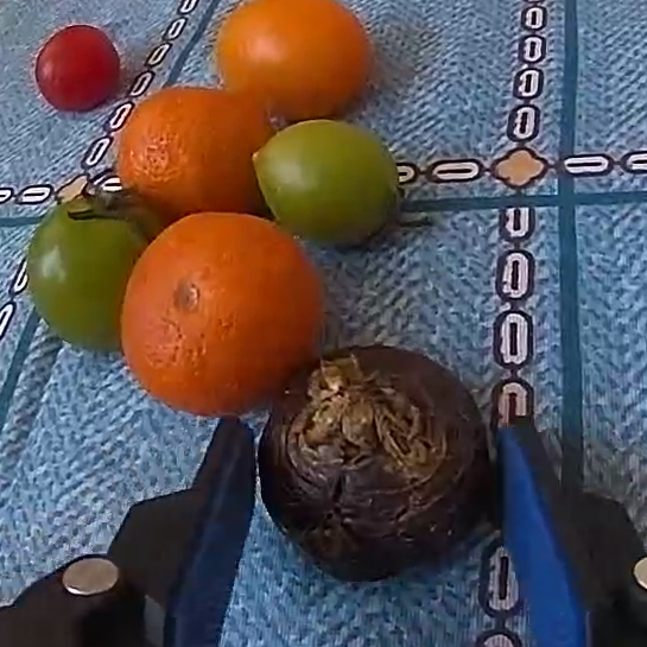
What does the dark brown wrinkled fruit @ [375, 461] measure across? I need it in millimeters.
Roughly 39 mm
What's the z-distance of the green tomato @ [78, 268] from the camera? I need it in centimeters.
Roughly 14.1 cm
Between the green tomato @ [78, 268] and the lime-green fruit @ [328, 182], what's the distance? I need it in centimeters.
Roughly 5.5 cm
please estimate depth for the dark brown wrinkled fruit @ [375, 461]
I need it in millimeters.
Roughly 109 mm
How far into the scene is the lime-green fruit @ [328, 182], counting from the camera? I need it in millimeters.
Roughly 153 mm
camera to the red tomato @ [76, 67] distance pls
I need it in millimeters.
Roughly 217 mm
